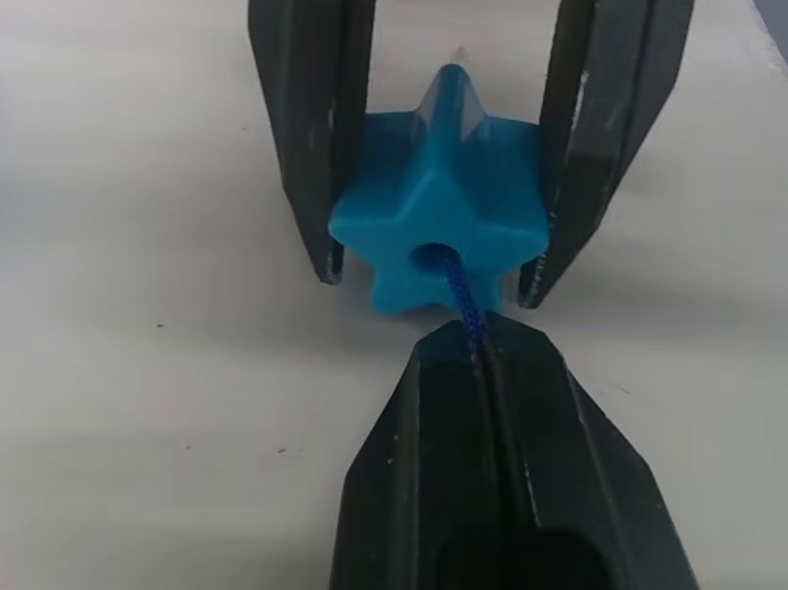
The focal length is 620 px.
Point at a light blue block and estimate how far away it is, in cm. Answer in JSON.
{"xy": [443, 203], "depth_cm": 8.4}
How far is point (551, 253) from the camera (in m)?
0.09
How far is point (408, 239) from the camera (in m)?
0.09
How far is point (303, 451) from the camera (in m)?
0.09
